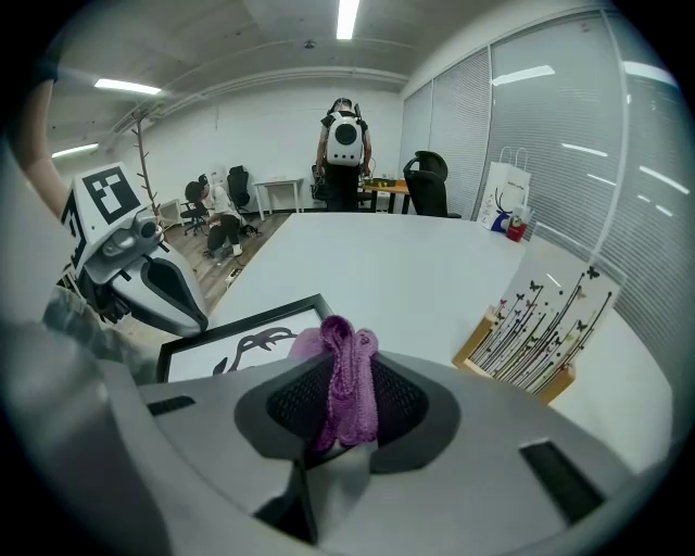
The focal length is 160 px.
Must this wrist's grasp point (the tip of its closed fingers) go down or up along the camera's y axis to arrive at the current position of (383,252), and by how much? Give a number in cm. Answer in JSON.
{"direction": "up", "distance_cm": 9.7}

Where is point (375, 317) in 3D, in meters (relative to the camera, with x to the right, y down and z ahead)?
(0.030, 0.052, 0.188)

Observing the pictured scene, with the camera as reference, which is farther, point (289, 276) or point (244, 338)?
point (289, 276)

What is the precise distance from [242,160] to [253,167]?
0.300m

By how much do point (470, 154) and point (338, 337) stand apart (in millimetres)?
2023

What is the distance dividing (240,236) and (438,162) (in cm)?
268.3

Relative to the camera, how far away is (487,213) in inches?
21.73

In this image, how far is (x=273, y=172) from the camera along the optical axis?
2.795 metres

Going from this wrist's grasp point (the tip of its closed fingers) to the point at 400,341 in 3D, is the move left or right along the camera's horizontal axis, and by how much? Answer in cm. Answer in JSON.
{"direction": "right", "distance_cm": 6.0}

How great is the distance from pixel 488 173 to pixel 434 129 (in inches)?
48.17

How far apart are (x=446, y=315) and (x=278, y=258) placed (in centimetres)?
29.2

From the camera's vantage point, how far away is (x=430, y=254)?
330mm

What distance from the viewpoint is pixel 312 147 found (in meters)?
2.631

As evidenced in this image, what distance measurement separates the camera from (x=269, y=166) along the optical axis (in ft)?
8.965

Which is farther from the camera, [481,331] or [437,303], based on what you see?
[437,303]

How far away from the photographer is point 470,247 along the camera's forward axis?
1.253 ft

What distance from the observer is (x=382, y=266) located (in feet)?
0.927

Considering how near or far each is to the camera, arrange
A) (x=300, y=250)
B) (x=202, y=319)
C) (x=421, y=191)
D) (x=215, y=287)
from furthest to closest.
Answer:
(x=215, y=287) > (x=421, y=191) > (x=300, y=250) > (x=202, y=319)

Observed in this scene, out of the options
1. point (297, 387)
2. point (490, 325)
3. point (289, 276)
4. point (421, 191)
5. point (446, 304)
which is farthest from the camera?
point (421, 191)

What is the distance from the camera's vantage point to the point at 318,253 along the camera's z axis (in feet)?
1.037

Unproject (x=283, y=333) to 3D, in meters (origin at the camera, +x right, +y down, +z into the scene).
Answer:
(-0.068, 0.062, 0.157)

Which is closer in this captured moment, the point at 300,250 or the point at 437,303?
the point at 437,303

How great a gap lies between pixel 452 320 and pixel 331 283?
0.170 m

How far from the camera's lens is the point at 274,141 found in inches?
97.86

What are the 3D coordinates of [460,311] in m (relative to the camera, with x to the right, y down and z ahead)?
(0.151, 0.051, 0.196)

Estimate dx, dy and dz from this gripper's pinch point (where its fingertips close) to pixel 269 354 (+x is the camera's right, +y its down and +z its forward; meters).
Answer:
(-0.068, 0.023, 0.030)

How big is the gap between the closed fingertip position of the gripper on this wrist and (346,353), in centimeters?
1.2
